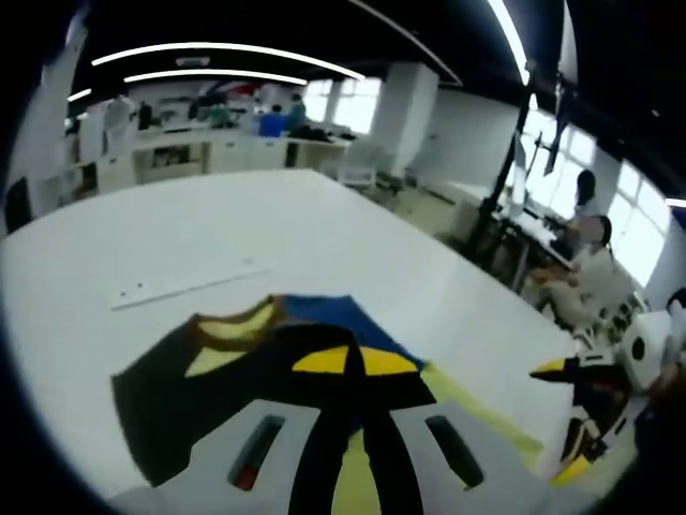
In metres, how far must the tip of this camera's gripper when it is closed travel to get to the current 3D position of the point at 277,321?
0.172

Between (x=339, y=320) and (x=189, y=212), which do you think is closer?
(x=339, y=320)

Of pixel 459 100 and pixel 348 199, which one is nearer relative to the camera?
pixel 348 199

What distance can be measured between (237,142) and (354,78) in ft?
14.067

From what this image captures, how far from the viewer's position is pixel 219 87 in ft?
12.577

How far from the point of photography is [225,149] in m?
1.688

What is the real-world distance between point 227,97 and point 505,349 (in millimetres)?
6454

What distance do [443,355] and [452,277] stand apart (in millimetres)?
230

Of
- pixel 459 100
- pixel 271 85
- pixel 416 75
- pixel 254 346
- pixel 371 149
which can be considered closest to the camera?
pixel 254 346

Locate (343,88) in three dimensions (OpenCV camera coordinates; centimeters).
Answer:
(-20.2, -410.8, 465.4)

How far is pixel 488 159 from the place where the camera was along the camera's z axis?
345.8 centimetres

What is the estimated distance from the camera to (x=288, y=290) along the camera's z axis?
1.075 feet

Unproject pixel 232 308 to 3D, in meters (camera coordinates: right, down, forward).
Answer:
(-0.160, 0.075, 0.268)

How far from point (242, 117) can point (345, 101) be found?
3.485 metres

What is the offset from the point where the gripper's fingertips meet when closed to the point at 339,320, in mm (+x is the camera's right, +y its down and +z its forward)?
(-14, 40, 170)

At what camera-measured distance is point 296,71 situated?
4.685m

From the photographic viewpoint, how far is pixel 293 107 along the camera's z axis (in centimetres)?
385.5

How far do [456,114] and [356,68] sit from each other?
257.9 centimetres

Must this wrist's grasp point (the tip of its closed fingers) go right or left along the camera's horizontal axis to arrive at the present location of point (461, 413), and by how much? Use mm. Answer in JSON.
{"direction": "right", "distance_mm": 36}

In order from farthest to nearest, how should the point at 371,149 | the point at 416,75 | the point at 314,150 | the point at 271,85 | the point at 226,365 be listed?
the point at 271,85, the point at 416,75, the point at 314,150, the point at 371,149, the point at 226,365

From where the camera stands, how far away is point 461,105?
11.504 feet

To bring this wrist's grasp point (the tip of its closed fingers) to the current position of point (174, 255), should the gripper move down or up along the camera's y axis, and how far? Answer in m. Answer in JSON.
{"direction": "up", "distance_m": 0.044}

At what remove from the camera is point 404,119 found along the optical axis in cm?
354.2

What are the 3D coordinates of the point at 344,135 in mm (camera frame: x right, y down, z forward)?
(-120, -1996, 3551)

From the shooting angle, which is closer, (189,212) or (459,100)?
(189,212)

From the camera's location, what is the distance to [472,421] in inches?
1.83

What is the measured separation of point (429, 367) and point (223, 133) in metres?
2.765
